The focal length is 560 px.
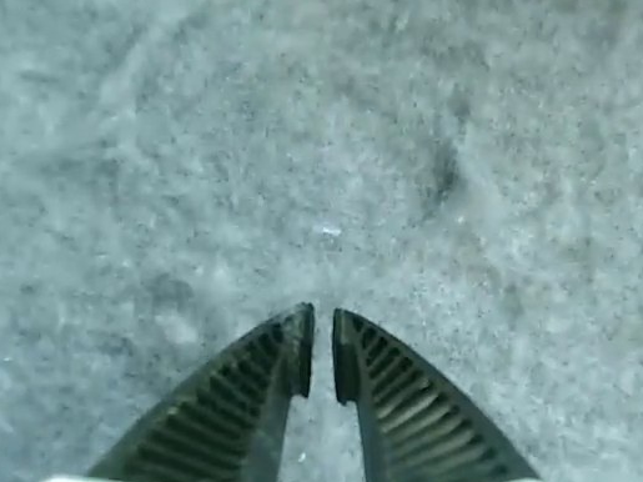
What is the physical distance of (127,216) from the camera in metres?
0.143

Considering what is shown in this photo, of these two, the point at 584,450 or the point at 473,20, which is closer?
the point at 584,450

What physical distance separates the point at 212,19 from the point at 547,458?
5.86 inches

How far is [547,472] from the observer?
14.6 centimetres

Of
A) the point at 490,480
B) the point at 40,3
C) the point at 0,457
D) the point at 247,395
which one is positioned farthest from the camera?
the point at 40,3

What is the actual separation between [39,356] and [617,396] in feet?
0.484

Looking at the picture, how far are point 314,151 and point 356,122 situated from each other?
1.5 centimetres

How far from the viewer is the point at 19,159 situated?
0.142 m

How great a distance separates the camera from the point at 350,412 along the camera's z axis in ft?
0.463

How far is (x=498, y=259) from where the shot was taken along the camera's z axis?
155 mm

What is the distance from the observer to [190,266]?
143 millimetres

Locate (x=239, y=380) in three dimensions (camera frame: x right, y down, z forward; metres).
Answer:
(-0.015, 0.025, 0.104)

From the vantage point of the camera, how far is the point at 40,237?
13.9 cm

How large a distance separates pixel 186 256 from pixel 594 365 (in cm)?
11.4

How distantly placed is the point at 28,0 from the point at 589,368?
0.179m

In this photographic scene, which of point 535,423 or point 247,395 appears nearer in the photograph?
point 247,395

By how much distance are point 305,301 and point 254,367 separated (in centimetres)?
4.0

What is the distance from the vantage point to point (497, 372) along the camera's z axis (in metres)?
0.149

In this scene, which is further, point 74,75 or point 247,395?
point 74,75

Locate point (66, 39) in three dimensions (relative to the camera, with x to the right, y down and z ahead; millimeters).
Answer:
(-66, -52, 150)

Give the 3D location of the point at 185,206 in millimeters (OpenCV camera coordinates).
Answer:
(-34, -9, 146)

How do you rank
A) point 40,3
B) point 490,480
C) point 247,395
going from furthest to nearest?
point 40,3 > point 247,395 > point 490,480

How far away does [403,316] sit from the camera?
0.486 ft
